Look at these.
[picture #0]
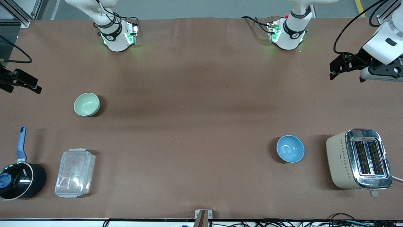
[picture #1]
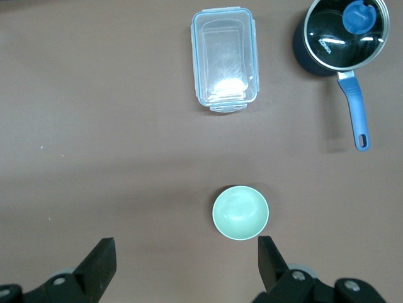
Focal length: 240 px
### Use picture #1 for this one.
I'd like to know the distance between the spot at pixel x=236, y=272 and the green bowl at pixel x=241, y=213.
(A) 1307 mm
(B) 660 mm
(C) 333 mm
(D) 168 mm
(D) 168 mm

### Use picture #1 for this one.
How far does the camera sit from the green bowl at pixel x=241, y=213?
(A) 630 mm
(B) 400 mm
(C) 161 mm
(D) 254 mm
(A) 630 mm

